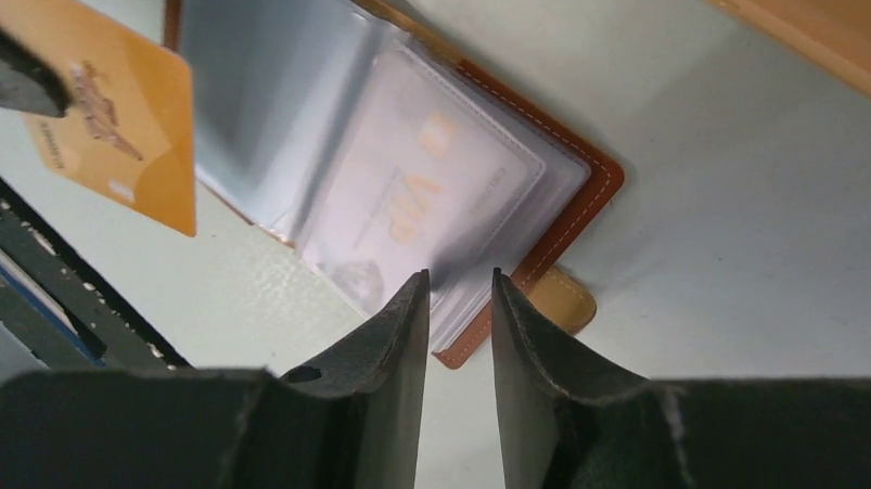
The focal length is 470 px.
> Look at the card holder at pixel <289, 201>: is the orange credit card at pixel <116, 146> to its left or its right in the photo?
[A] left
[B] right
A
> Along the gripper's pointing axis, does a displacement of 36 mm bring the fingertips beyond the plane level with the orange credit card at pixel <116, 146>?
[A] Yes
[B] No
A
